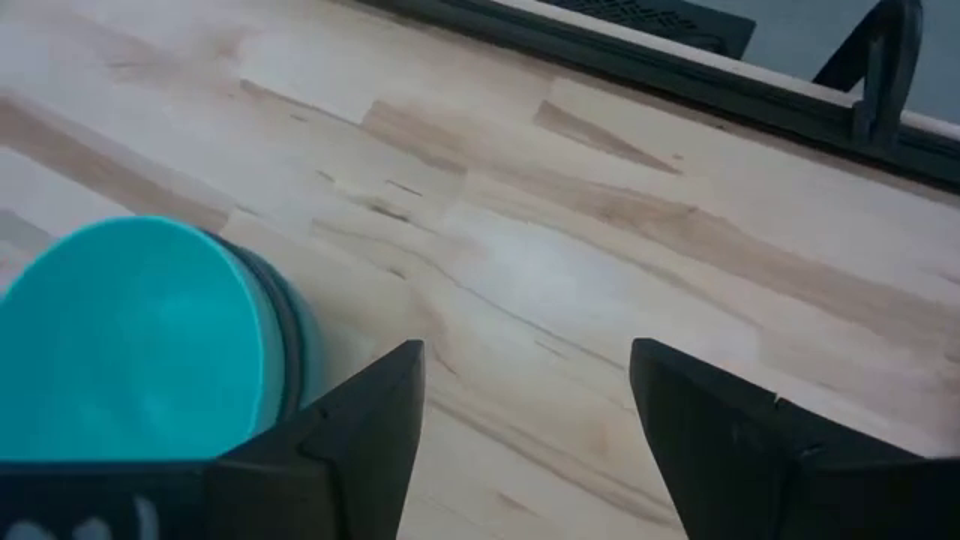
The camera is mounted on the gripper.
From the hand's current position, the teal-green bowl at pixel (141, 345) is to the left.
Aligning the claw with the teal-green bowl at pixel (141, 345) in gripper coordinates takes 196 millimetres left and 73 millimetres down.
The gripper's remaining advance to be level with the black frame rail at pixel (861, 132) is 189 millimetres.
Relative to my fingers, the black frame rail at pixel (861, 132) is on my right.
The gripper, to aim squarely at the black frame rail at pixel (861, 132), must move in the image up.
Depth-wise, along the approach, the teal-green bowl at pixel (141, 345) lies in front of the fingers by 135 millimetres.
